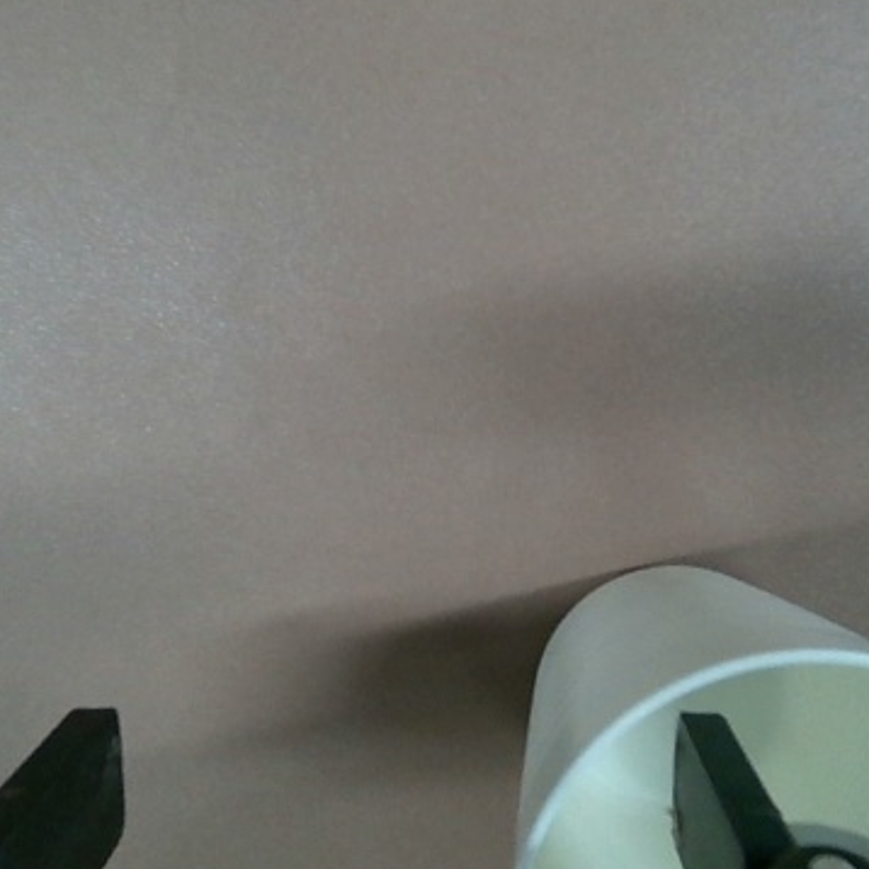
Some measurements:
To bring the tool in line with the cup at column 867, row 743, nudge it right.
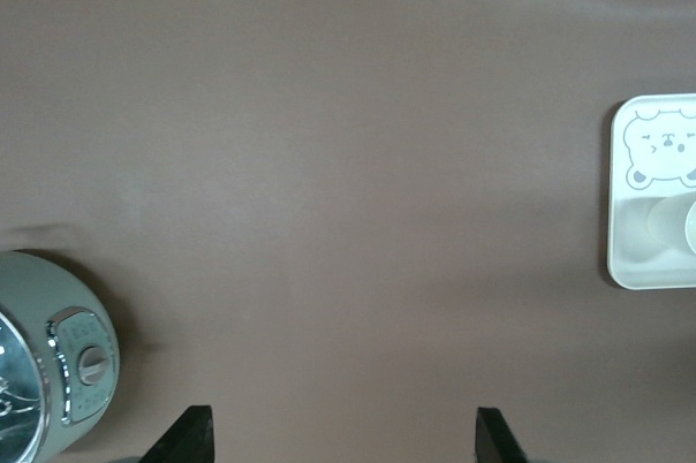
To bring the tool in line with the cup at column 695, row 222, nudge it right.
